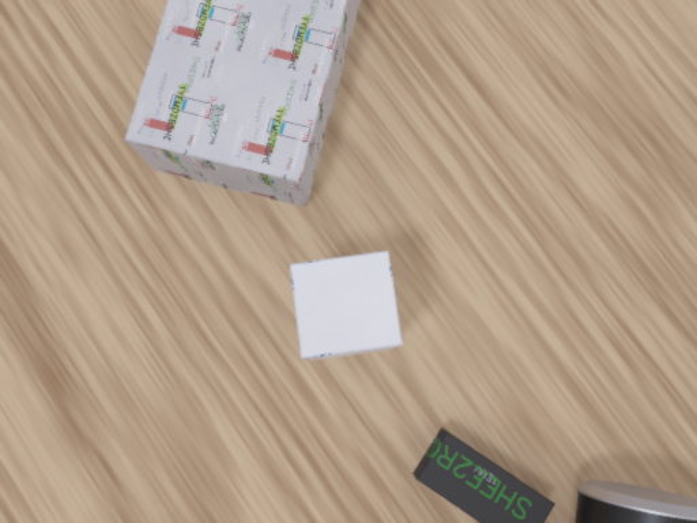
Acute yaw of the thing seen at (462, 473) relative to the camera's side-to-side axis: 34°
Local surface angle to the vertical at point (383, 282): 90°
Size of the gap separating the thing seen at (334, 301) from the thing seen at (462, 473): 51 mm
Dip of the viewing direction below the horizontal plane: 81°
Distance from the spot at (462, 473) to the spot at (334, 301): 133 mm
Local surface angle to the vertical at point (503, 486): 90°
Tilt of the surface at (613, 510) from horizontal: 50°
